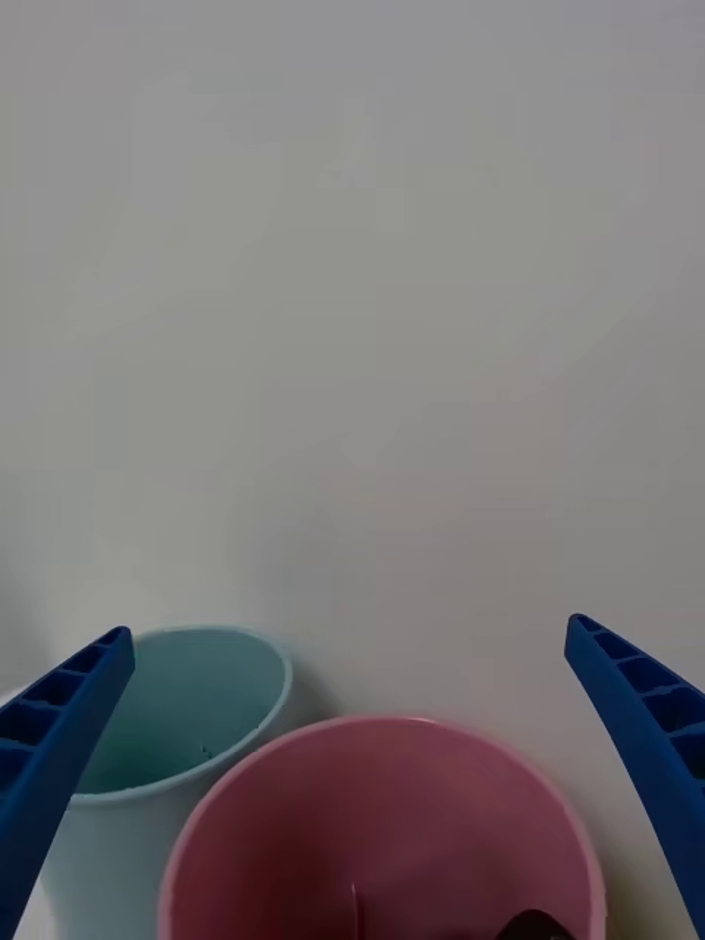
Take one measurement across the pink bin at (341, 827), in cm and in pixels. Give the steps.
Real size ≈ 16.3 cm
Edge pixels: (185, 829), (582, 829)
Size in the image = 582 - 185 = 397 px
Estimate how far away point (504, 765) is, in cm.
26.9
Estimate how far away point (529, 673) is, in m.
0.267
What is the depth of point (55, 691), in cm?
11.9
